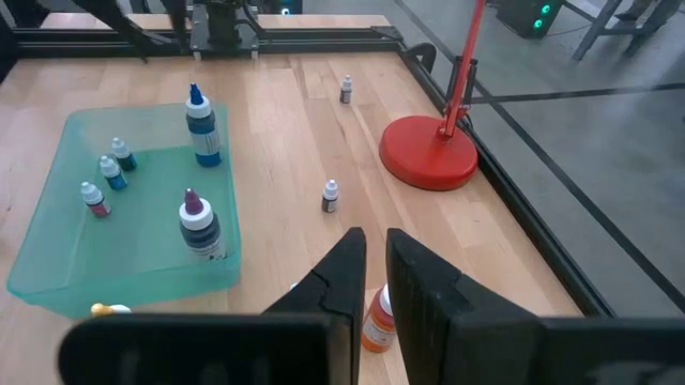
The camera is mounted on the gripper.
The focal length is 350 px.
Is the bigger blue bottle at <200, 119> less than 2 cm wide?

No

To bring the bigger blue bottle at <200, 119> to the orange bottle at <379, 332>, should the robot move it toward the left or the right side of the image?

Right

Moving the bigger blue bottle at <200, 119> toward the orange bottle at <379, 332>: up or down, as seen in the picture?

Down

